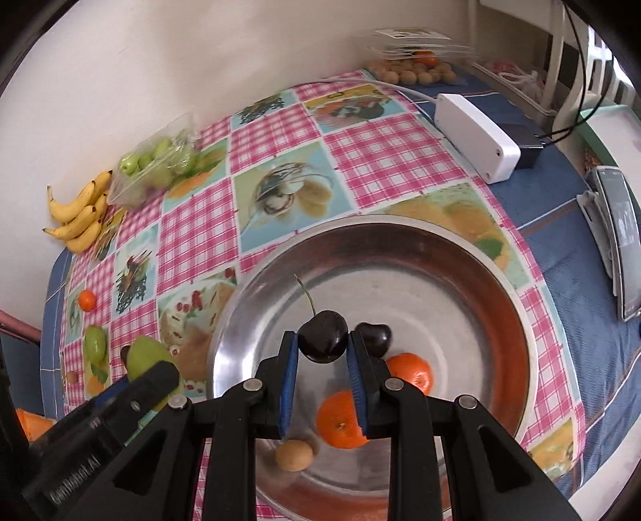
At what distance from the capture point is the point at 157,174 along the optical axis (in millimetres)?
286

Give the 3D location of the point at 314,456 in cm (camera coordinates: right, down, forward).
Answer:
(-0.4, 13.7, 15.0)

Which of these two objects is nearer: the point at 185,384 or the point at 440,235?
the point at 440,235

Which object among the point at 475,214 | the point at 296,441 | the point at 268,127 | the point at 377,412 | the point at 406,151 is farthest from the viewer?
the point at 268,127

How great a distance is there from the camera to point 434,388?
0.490 feet

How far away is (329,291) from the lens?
19.4cm

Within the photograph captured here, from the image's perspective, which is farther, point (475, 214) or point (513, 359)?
point (475, 214)

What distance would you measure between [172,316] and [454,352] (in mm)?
268

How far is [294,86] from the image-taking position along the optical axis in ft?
1.12

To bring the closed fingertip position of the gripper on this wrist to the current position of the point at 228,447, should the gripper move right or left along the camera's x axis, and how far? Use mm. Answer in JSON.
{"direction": "left", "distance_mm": 26}

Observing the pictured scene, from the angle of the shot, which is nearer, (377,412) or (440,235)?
(377,412)

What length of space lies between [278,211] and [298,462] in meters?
0.22

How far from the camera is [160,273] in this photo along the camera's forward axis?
0.26m

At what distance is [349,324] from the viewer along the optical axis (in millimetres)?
183

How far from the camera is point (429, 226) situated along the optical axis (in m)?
0.16

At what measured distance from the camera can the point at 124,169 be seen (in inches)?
12.07

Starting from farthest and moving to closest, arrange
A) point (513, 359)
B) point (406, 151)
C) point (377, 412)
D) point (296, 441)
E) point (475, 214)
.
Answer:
point (406, 151) > point (475, 214) > point (296, 441) > point (513, 359) > point (377, 412)

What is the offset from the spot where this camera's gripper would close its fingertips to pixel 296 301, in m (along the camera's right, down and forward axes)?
(-0.019, -0.015, 0.067)

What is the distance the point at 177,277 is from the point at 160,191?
7.16 inches

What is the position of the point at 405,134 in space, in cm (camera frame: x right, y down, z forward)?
(10.0, -16.3, 23.9)

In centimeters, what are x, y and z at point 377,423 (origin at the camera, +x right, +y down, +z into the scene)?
(1.8, 4.5, 6.4)

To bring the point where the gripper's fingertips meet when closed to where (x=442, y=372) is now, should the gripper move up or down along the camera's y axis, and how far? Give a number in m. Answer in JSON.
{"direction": "down", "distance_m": 0.033}

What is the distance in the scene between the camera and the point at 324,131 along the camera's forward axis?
0.27 m

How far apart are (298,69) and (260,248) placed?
35.1 cm

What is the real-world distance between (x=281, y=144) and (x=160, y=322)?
0.26 metres

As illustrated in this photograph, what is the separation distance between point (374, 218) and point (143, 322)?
278 millimetres

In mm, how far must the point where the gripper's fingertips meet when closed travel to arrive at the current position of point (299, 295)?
73
